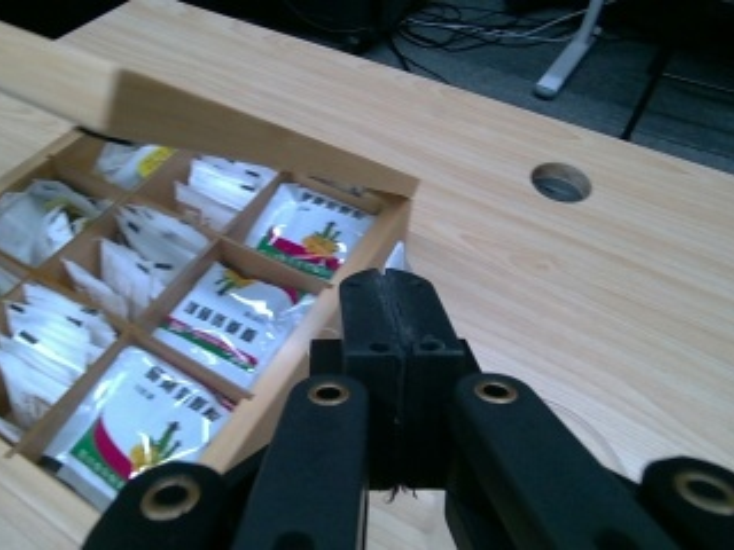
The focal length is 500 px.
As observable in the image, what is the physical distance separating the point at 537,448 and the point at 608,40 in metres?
2.266

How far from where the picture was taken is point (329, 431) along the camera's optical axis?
6.4 centimetres

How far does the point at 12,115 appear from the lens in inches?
17.60

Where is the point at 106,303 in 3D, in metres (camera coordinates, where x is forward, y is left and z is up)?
(0.248, 0.133, -0.015)

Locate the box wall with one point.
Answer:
(315, 173)

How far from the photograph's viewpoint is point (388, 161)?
0.429 meters

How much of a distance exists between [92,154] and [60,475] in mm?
216

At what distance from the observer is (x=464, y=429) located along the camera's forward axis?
7.0cm

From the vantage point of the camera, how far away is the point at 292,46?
542 mm

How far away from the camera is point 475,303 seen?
34.2 cm

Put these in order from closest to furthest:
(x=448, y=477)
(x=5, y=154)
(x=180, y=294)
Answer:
1. (x=448, y=477)
2. (x=180, y=294)
3. (x=5, y=154)

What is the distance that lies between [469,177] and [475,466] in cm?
37.7

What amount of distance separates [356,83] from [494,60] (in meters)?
1.501

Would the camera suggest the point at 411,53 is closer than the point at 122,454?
No

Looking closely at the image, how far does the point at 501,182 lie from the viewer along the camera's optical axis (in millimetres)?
420

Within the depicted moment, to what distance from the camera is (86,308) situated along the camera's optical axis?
0.236 meters

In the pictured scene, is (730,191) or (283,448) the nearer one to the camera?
(283,448)

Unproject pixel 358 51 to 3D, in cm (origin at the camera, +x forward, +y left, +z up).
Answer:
(177.0, 3.0, 79.6)
